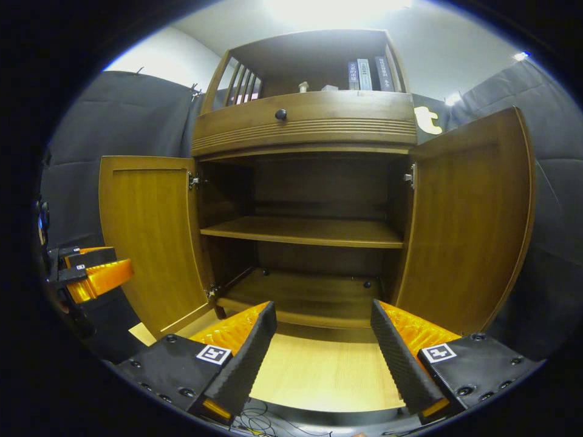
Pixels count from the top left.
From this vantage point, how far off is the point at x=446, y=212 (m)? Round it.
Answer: Roughly 0.20m.
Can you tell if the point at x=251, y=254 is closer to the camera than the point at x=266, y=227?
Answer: No
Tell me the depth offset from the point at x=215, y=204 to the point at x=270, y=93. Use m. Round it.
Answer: 0.14m behind.
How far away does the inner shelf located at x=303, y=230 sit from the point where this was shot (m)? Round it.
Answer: Roughly 0.51m.
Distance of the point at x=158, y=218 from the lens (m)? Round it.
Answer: I'd estimate 0.40m.
